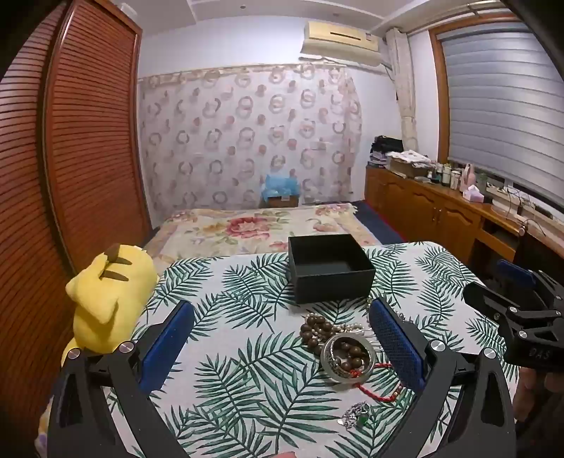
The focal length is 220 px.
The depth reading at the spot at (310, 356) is 0.25 m.
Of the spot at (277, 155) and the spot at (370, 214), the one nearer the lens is the spot at (370, 214).
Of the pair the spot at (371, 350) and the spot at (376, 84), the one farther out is the spot at (376, 84).
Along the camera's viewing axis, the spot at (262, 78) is 1.70 m out.
